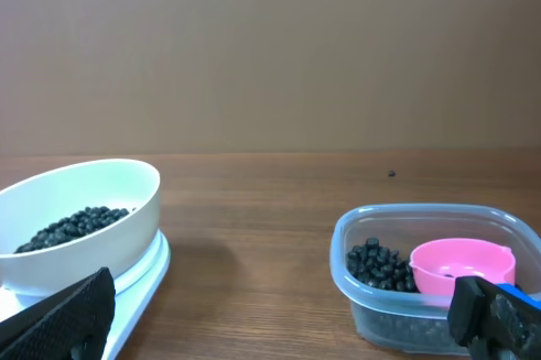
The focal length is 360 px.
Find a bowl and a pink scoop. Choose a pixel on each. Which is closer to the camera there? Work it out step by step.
Bowl: pixel (111, 183), depth ≈ 40.4 cm
Pink scoop: pixel (447, 259), depth ≈ 30.4 cm
Depths: 30.4 < 40.4
Closer to the camera: pink scoop
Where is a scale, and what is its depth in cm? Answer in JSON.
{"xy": [136, 283], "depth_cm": 33.1}
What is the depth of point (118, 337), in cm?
28.4
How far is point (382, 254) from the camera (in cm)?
32.4
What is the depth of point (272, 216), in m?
0.460
